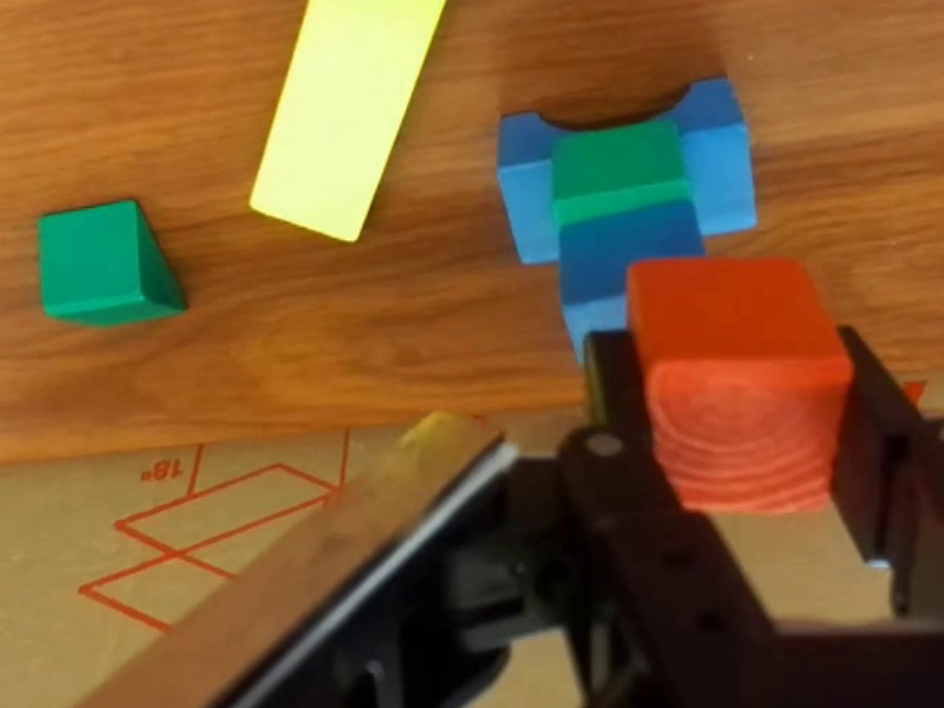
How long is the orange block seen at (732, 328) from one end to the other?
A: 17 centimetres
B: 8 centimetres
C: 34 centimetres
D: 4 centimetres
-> D: 4 centimetres
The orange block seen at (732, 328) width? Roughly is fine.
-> 3 centimetres.
